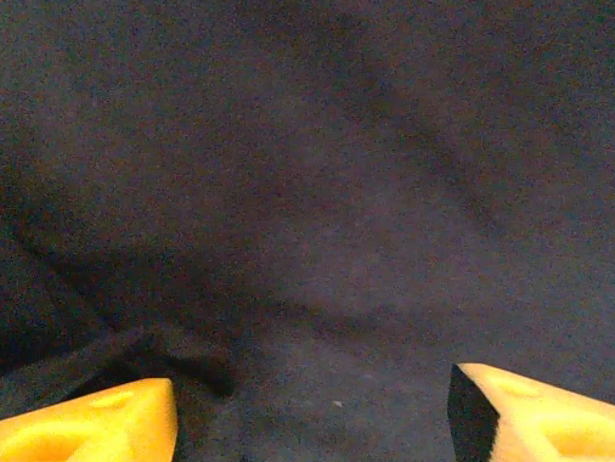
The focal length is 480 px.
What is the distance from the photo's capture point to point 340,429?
152 millimetres

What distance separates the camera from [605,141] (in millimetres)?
120

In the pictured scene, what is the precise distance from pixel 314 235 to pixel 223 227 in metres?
0.03

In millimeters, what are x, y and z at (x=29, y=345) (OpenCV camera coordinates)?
(-81, 33, 139)

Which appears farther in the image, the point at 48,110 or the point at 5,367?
the point at 5,367

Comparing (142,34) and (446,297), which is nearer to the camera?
(142,34)

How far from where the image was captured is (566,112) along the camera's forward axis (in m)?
0.12

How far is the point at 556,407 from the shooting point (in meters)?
0.07

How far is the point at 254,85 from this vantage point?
0.379ft

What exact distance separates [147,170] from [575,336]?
0.424ft

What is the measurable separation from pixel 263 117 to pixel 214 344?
0.220ft

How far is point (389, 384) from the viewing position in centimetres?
14.6

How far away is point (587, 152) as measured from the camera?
12.1cm

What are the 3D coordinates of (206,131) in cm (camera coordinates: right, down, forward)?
(-2.6, -2.5, 11.9)

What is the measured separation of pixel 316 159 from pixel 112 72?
2.15 inches

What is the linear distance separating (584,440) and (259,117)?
0.302 ft

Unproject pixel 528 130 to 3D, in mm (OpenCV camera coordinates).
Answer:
(56, -25, 119)

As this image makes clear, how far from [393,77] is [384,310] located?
64mm

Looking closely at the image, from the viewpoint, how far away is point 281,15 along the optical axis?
0.11 m

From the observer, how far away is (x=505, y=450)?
6.8 centimetres
